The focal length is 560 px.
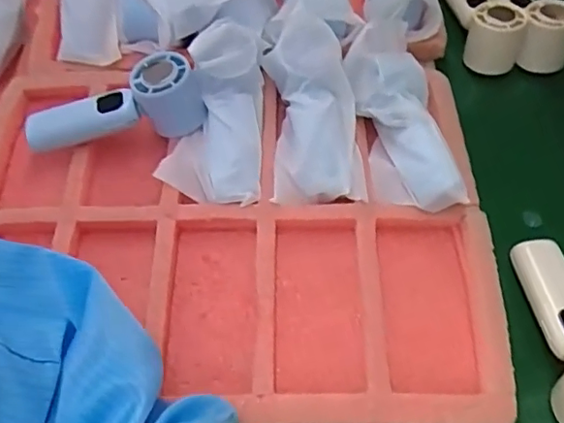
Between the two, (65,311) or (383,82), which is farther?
(383,82)

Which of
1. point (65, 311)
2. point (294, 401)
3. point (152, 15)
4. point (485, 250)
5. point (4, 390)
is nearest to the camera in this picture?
point (4, 390)

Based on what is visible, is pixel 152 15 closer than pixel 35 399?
No

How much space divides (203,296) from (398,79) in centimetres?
25.4

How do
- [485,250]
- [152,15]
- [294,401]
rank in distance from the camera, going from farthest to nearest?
1. [152,15]
2. [485,250]
3. [294,401]

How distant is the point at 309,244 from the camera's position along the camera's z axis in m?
0.469

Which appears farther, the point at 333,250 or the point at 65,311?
the point at 333,250

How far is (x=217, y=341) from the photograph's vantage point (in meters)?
0.414

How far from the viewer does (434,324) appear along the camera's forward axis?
42.8 centimetres

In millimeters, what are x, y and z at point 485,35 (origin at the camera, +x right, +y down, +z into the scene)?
(215, -186, 591)

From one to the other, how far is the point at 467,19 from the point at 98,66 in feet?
1.313

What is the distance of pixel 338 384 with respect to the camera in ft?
1.297

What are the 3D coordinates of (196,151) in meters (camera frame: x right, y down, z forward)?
(-0.075, -0.052, 0.489)

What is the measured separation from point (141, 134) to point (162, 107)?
3.4cm

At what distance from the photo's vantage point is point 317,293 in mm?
447

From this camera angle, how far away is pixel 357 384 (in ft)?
1.293

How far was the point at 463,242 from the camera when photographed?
0.464 meters

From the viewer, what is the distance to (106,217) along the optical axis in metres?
0.460

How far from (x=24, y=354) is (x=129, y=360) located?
0.199 feet

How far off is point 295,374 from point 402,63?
0.283m

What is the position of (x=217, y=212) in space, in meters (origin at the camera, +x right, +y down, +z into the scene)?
(-0.054, 0.001, 0.467)

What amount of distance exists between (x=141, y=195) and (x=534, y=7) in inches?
17.73

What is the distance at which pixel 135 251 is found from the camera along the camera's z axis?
0.466 meters
